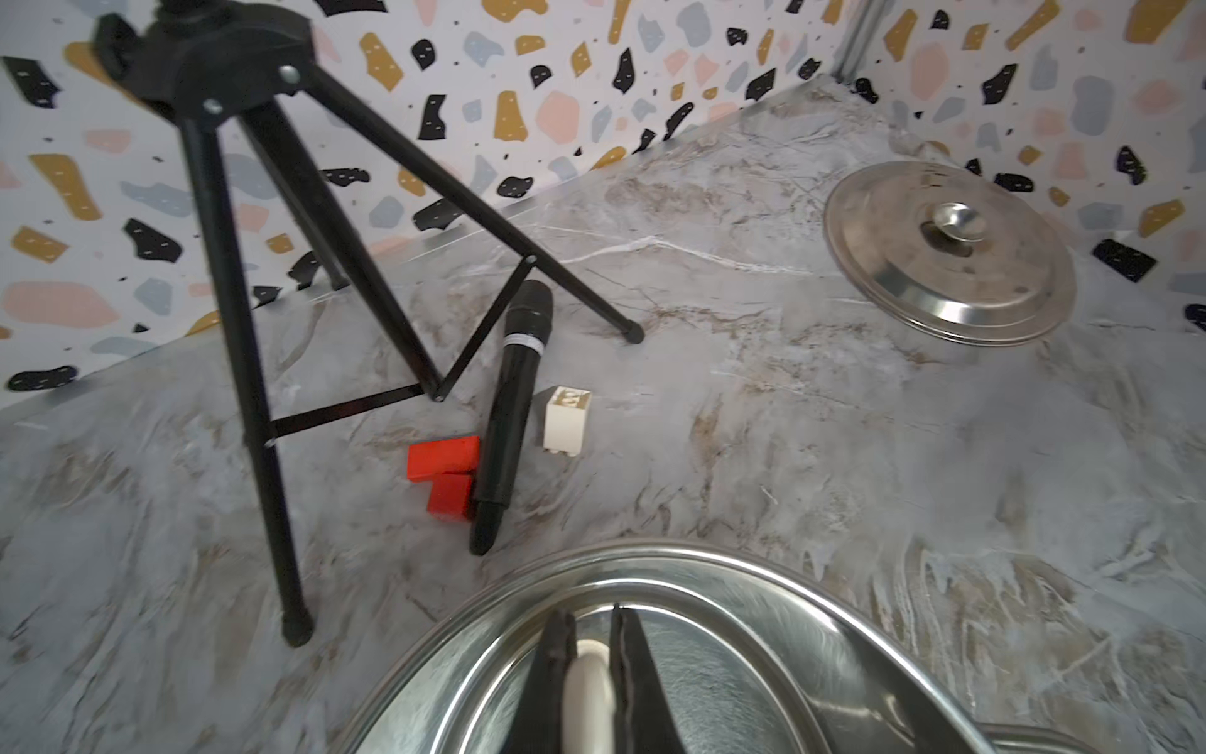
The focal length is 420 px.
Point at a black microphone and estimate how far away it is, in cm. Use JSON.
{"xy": [529, 312], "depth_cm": 38.6}
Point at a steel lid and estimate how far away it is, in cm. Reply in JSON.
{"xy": [939, 244], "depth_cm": 46.0}
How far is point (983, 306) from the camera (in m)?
0.430
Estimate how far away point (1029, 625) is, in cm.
31.3
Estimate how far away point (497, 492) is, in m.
0.324
